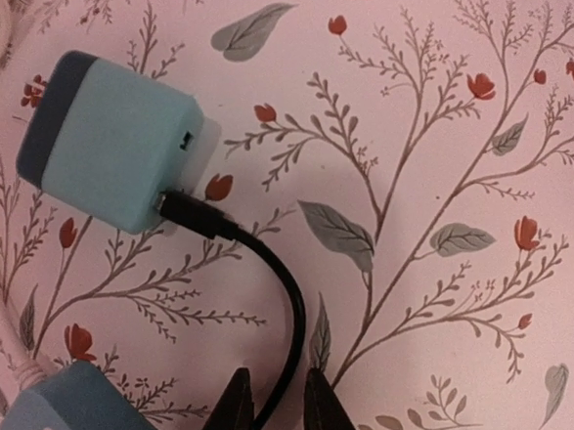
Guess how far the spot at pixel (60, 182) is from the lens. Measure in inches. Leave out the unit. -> 3.0
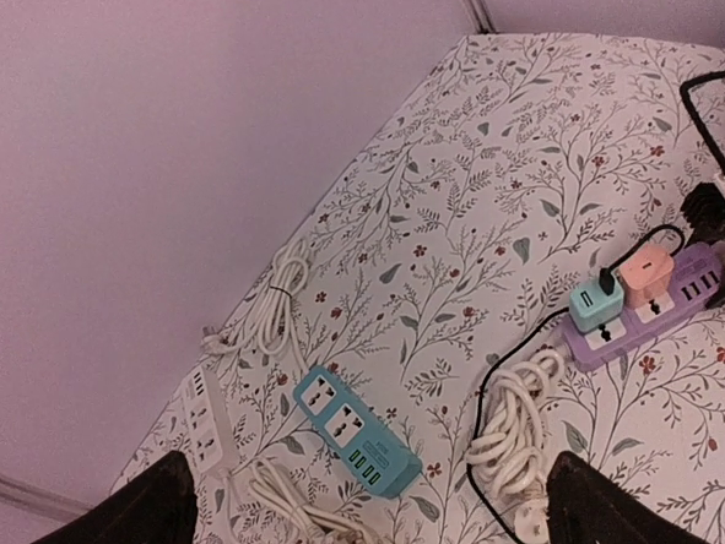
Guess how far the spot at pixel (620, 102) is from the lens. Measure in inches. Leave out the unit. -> 17.8
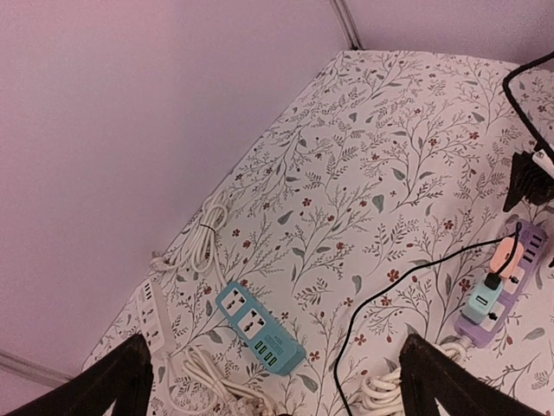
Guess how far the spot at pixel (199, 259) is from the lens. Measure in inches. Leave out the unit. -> 20.6
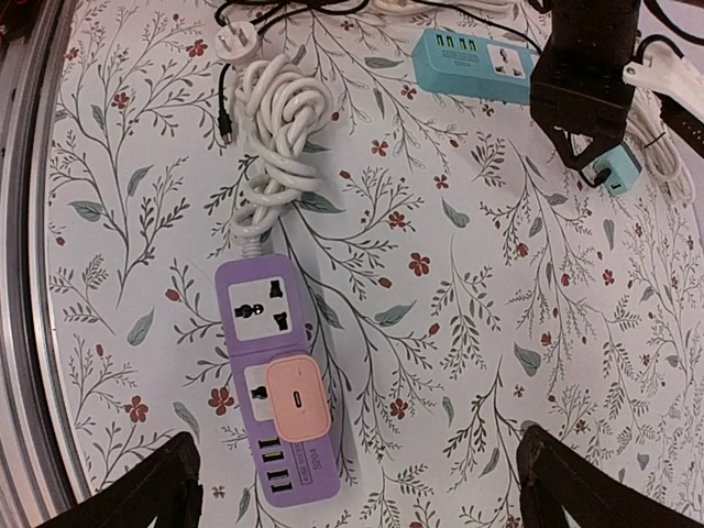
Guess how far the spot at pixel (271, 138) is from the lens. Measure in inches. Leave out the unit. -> 9.6
